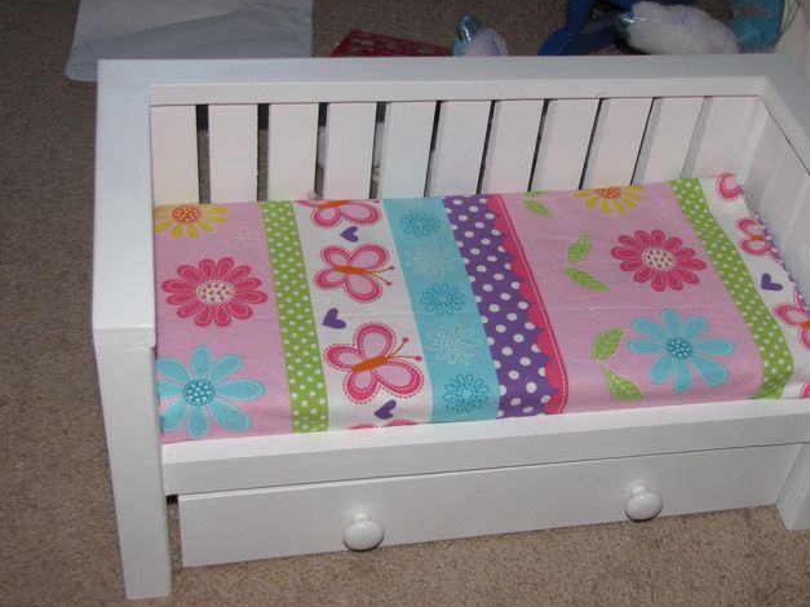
Operator: 9.1 feet — is the folded cloth at (470, 310) closer than that to the camera? Write 1 for yes and 0 for no.
Robot: 1
Operator: What's the distance to the bed headboard at (445, 125) from the camera position? Use feet.
Robot: About 4.6 feet.
Operator: The stuffed animal at (675, 30) from the bed headboard at (445, 125), distance? Use feet.
Robot: About 1.1 feet.
